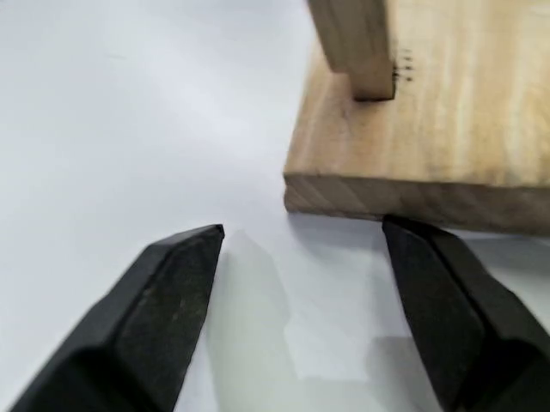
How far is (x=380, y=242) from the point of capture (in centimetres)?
9.9

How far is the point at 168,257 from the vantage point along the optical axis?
66 mm

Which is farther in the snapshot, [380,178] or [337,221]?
[337,221]

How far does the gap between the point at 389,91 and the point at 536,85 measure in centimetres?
4.0

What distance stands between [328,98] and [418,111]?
0.028m

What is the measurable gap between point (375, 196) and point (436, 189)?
0.016m

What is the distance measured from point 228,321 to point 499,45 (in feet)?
0.420

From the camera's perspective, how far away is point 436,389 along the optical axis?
0.064m

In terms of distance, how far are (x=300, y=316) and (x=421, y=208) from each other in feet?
0.178

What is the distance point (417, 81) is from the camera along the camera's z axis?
82 mm

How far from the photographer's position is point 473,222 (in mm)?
86

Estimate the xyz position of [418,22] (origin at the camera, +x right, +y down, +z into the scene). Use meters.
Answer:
(0.047, -0.068, 0.089)

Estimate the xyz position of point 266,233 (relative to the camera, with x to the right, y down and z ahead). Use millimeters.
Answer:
(-7, 6, 108)

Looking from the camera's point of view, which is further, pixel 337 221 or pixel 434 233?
pixel 337 221

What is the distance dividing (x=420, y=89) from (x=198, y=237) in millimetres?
82

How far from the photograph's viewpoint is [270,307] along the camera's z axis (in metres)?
0.096

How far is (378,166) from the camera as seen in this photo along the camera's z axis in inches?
3.00

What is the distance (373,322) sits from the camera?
88 mm

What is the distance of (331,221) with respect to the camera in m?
0.105

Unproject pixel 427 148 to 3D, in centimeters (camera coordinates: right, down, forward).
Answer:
(4.1, -2.0, 7.4)
